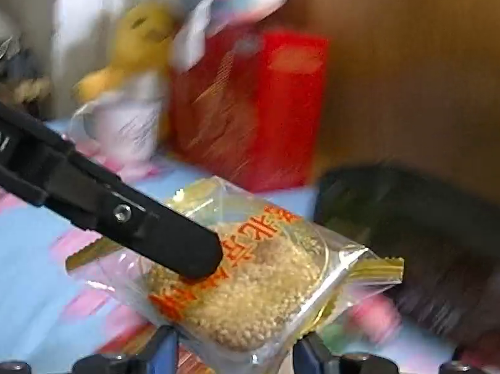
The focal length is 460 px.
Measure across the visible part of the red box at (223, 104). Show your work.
Real size ≈ 18.7 cm
Edges: (170, 98), (319, 116)
Size in pixels = √((319 - 170)² + (116 - 98)²) = 150 px
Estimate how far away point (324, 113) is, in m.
0.544
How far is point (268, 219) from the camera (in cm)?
16.7
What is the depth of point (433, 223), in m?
0.266
